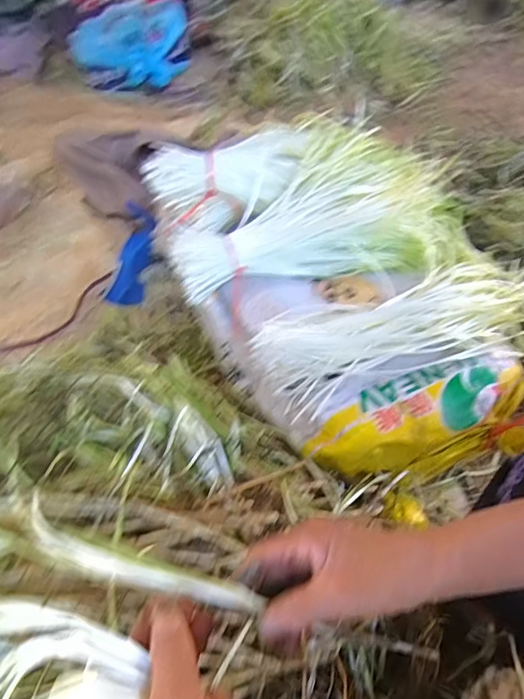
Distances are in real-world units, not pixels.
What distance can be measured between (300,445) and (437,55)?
1.738m

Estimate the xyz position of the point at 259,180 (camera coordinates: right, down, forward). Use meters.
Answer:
(-0.004, -0.298, 0.876)

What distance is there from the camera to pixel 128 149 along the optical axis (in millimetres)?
1218

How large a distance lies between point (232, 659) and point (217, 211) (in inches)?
27.87

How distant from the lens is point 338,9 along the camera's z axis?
1.676 m

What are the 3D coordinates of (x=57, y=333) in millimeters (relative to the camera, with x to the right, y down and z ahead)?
(-400, -30, 959)

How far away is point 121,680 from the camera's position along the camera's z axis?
25.3 centimetres

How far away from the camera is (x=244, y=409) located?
797 millimetres

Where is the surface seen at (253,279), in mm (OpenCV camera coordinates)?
(-14, -120, 843)

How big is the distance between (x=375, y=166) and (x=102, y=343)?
1.963 ft

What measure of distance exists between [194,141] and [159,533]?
48.94 inches

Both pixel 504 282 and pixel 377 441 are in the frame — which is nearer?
pixel 377 441

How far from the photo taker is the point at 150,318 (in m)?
1.015

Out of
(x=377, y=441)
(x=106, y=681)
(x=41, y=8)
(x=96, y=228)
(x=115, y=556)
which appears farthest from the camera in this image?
(x=41, y=8)

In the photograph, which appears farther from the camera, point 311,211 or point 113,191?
point 113,191

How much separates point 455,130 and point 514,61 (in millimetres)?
602

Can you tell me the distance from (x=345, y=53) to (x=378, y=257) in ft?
3.723

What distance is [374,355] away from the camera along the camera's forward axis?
2.311 feet

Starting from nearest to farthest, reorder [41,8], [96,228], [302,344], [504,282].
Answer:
[302,344] → [504,282] → [96,228] → [41,8]

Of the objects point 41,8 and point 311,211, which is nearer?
point 311,211

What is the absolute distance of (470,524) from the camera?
307mm

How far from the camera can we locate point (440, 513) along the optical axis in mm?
798

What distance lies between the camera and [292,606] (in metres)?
0.287
